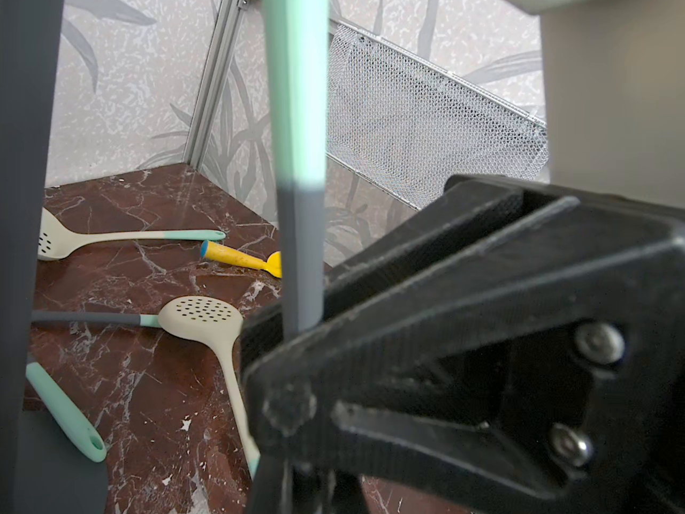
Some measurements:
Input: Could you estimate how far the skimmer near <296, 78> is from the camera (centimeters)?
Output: 5.3 cm.
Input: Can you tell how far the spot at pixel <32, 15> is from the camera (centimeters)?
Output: 10.6 cm.
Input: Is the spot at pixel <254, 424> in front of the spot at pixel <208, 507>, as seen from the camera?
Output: Yes.
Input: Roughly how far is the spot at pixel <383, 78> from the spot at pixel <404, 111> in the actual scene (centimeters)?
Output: 6.4 cm.
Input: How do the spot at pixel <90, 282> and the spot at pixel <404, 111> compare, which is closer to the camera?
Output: The spot at pixel <90, 282>.
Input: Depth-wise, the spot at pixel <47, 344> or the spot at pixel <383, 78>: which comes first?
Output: The spot at pixel <47, 344>.
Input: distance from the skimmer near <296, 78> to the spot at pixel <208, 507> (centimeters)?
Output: 36.7 cm.
